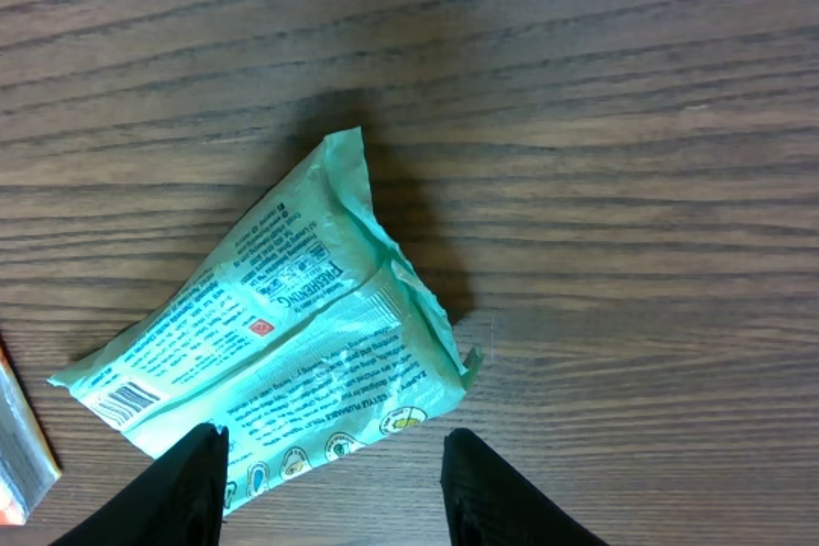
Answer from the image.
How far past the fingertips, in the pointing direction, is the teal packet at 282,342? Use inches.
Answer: about 1.4 in
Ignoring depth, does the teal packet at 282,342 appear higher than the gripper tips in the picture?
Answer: yes
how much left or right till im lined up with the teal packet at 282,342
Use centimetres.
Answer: left 1.4 cm
